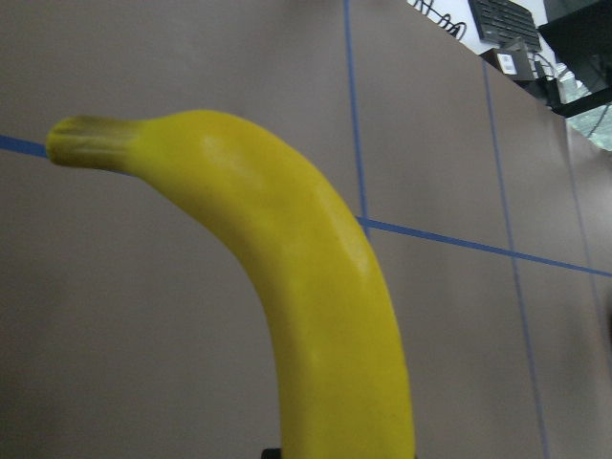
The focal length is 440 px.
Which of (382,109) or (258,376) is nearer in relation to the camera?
(258,376)

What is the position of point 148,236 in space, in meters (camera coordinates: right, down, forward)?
(-0.132, 0.004, 0.374)

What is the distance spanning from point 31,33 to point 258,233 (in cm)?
31.7

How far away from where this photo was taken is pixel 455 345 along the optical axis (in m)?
0.651

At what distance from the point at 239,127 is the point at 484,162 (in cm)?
77.5

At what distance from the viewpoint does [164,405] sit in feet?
1.173

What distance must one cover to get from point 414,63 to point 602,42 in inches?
27.56

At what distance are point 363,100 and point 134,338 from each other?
1.411 ft

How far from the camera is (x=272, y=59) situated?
50.8 centimetres

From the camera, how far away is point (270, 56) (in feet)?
1.664

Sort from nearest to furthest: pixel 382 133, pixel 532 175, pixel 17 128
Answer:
pixel 17 128 < pixel 382 133 < pixel 532 175

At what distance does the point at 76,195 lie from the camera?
0.341m

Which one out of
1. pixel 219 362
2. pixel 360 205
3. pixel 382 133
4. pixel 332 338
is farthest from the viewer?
pixel 382 133

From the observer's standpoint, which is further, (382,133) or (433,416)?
(382,133)

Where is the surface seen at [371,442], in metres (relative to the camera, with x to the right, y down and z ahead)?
(0.019, 0.061, 0.128)

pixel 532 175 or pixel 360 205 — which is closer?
pixel 360 205

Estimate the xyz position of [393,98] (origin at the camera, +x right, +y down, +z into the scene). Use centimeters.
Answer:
(13.1, -19.8, 66.3)

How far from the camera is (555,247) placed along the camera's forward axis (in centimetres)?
99.9

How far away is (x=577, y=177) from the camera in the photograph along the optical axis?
3.944ft

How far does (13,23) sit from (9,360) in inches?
9.70

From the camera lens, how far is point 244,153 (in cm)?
14.5

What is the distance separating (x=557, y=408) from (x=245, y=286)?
73.6 cm

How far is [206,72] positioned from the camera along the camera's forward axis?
1.453 ft
